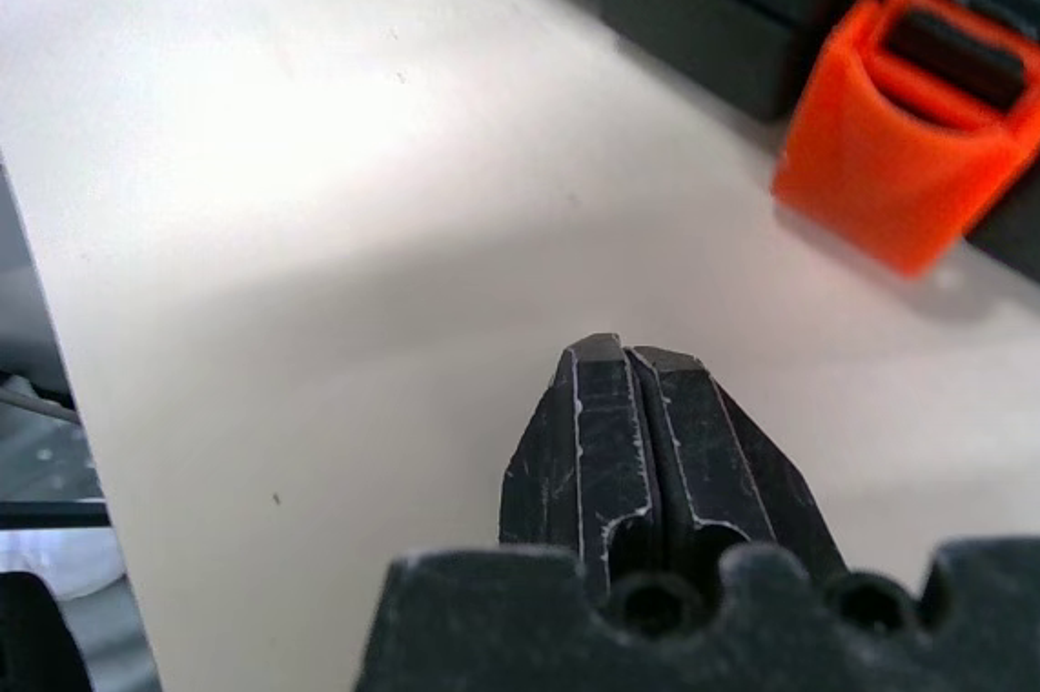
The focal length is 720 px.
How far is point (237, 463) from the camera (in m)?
0.115
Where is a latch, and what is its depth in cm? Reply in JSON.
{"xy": [920, 135], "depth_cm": 8.9}
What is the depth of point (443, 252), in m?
0.129
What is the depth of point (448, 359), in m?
0.120
